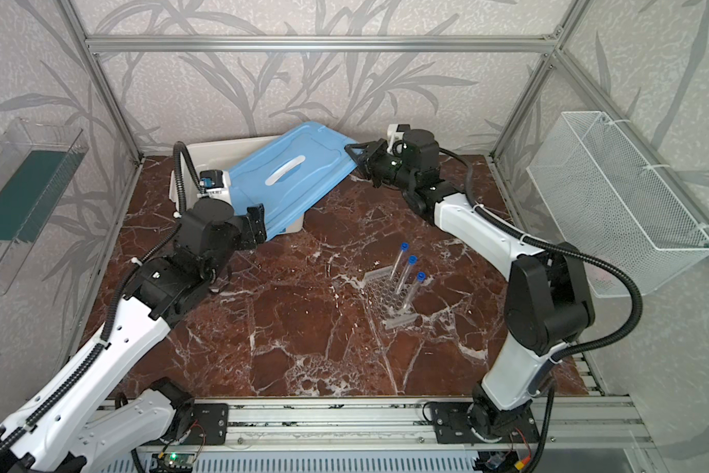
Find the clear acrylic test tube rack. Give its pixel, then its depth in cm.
(397, 310), 90.2 cm
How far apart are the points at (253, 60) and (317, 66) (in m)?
0.18
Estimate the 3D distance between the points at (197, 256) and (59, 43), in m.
0.72
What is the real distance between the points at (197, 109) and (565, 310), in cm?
100.1
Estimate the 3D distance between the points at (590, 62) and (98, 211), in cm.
131.8
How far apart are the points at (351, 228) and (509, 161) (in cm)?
59.6
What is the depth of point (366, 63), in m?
1.04
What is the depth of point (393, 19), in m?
0.94
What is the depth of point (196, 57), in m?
1.02
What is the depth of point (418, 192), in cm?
69.0
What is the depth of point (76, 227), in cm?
96.1
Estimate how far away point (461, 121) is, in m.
1.20
